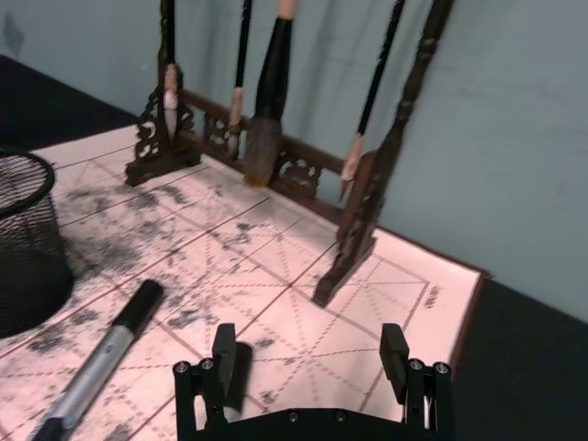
Of the pair the marker located at column 101, row 358 and point column 395, row 146, the one farther out is point column 395, row 146.
The pen holder located at column 24, row 248 sits 21 centimeters from the camera.
The Euclidean distance from the marker located at column 101, row 358 to the pen holder located at column 24, row 248 measures 8 centimeters.
